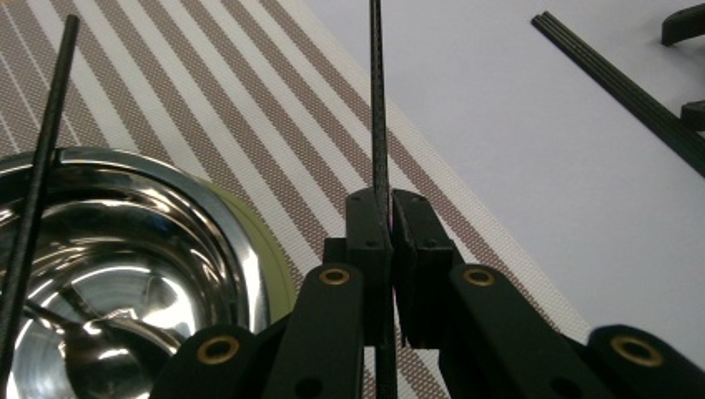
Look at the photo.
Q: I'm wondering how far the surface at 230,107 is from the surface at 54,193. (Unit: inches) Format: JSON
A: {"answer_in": 3.9}
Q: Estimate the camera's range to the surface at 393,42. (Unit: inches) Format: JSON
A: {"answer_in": 9.7}
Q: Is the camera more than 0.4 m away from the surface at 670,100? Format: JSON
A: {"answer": false}
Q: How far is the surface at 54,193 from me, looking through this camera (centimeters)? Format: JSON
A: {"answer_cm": 13.5}
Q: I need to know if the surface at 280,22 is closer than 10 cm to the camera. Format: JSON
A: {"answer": false}
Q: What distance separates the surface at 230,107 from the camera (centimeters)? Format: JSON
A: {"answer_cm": 20.9}
